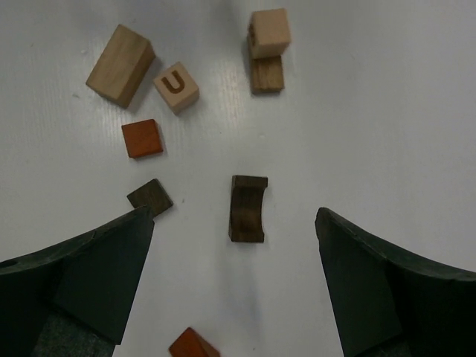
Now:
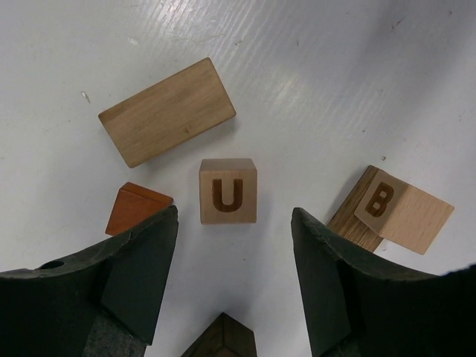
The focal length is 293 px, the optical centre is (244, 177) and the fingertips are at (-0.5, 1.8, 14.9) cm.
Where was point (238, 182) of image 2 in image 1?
[175, 72]
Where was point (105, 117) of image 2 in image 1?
[89, 82]
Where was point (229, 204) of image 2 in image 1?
[178, 87]
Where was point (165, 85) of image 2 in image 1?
[108, 49]
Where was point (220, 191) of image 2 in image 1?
[169, 84]
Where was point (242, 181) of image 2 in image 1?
[176, 70]
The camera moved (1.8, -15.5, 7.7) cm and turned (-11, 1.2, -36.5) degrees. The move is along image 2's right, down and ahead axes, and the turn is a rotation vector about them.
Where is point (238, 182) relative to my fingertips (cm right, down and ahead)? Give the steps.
In image 1: (175, 72)
Lens distortion: small
Corrected for the turn = (175, 72) rotated by (11, -1.2, 36.5) degrees = (264, -20)
Parallax in y = -20 - 182 = -202 px
Pixels from centre = -20 - 177 = -197 px
Depth = (focal length × move down - pixels from centre × move ahead) / parallax = (293 × (-15.5) - (-197) × 7.7) / (-202) = (-4541.5 - (-1516.9)) / (-202) = -3024.6 / (-202) = 15.0 cm
Right of the camera = (x - centre x) × depth / focal length = (238 - 244) × 15.0 / 293 = -0.3 cm
Down from the camera = (y - centre y) × depth / focal length = (182 - 177) × 15.0 / 293 = 0.3 cm
From the fingertips = (right, down, depth) - fingertips = (-0.3, 0.3, 15.0) - (-0.5, 1.8, 14.9) = (0.2, -1.5, 0.1) cm
Between the fingers? maybe
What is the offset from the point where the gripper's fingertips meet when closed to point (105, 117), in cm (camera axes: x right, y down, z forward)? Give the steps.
In image 1: (89, 82)
Lens distortion: small
Corrected for the turn = (89, 82) rotated by (11, -1.2, 36.5) degrees = (180, -72)
Parallax in y = -72 - 117 = -189 px
Pixels from centre = -72 - 177 = -249 px
Depth = (focal length × move down - pixels from centre × move ahead) / parallax = (293 × (-15.5) - (-249) × 7.7) / (-189) = (-4541.5 - (-1917.3)) / (-189) = -2624.2 / (-189) = 13.9 cm
Right of the camera = (x - centre x) × depth / focal length = (105 - 244) × 13.9 / 293 = -6.6 cm
Down from the camera = (y - centre y) × depth / focal length = (117 - 177) × 13.9 / 293 = -2.8 cm
From the fingertips = (right, down, depth) - fingertips = (-6.6, -2.8, 13.9) - (-0.5, 1.8, 14.9) = (-6.1, -4.6, -1.0) cm
Between the fingers? no
